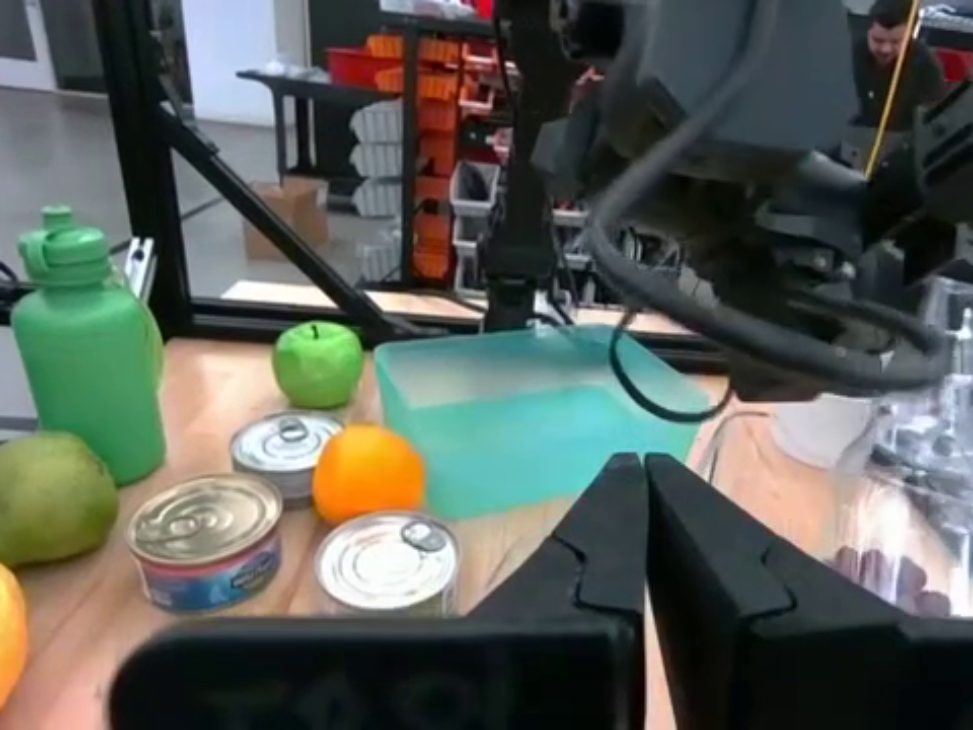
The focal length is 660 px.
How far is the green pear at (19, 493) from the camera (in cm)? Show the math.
Actual size ≈ 7.4 cm
Endpoints: (11, 441), (30, 563)
Size in pixels = √((30 − 11)² + (563 − 441)²) = 123 px
Distance from the camera = focal length × actual size / size in pixels = 660 × 7.4 / 123 = 39.7 cm
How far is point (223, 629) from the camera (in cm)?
3.5
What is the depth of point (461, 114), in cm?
239.8
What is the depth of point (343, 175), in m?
3.430
